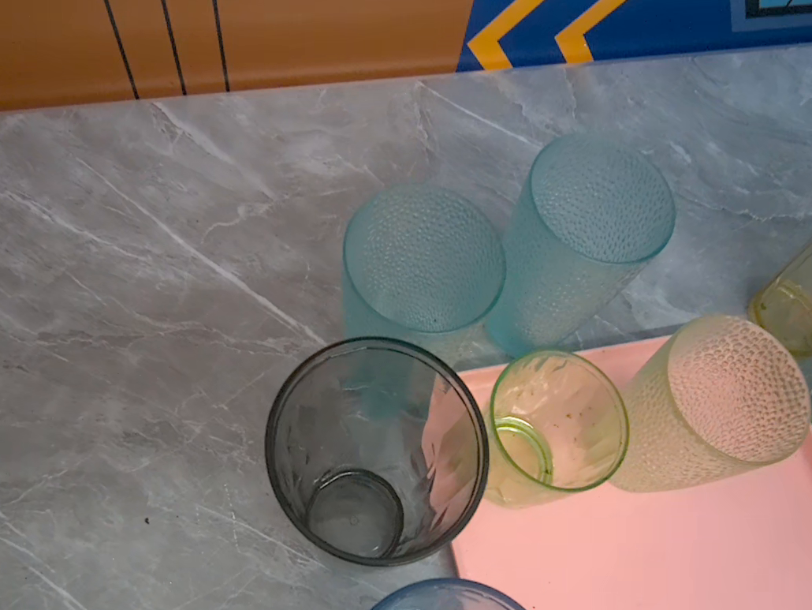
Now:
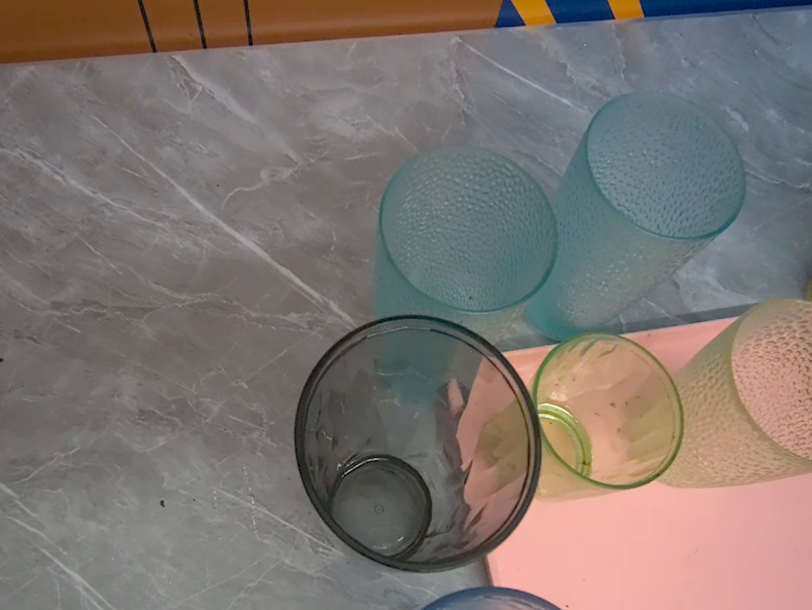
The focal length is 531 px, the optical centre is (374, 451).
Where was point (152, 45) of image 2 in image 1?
[135, 93]
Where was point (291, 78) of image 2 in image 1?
[266, 121]
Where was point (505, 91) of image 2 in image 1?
[466, 130]
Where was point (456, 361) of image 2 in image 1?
[414, 377]
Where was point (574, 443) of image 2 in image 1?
[536, 454]
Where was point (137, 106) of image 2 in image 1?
[121, 150]
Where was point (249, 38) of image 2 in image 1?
[226, 85]
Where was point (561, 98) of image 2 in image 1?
[518, 135]
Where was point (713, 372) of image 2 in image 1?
[653, 383]
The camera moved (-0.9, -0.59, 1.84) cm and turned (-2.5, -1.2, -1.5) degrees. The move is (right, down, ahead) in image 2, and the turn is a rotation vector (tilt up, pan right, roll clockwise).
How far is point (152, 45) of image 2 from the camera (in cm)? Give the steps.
In image 1: (135, 93)
Lens distortion: small, but non-square pixels can throw off triangulation
Depth ≈ 40.0 cm
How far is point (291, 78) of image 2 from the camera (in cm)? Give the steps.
In image 1: (266, 121)
Lens distortion: small, but non-square pixels can throw off triangulation
Depth ≈ 38.3 cm
